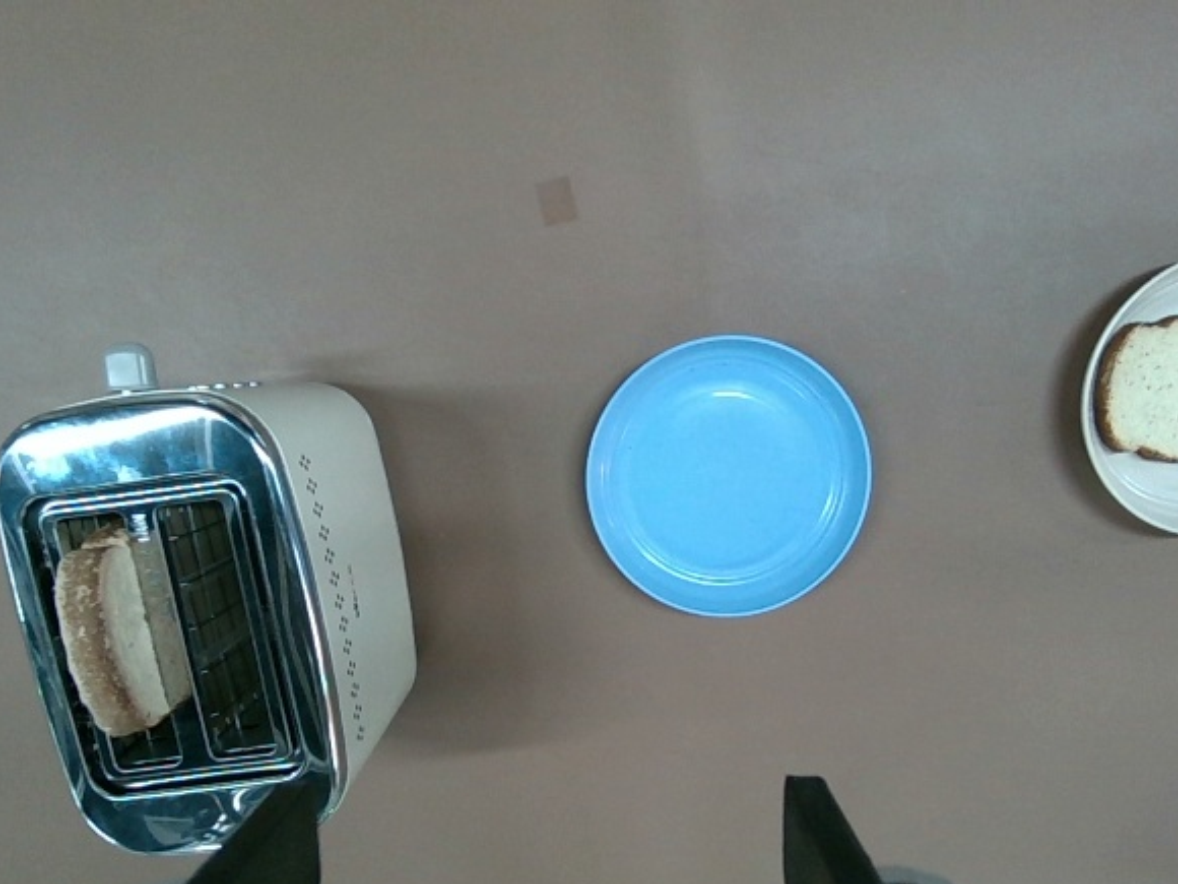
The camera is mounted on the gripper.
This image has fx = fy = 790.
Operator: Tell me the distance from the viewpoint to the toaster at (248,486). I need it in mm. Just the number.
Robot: 392
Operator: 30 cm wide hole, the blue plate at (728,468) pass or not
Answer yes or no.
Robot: Yes.
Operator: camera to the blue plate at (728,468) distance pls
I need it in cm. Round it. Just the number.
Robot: 56
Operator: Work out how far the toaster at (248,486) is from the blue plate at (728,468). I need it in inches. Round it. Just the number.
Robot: 13
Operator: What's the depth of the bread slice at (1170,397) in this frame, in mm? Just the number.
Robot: 546
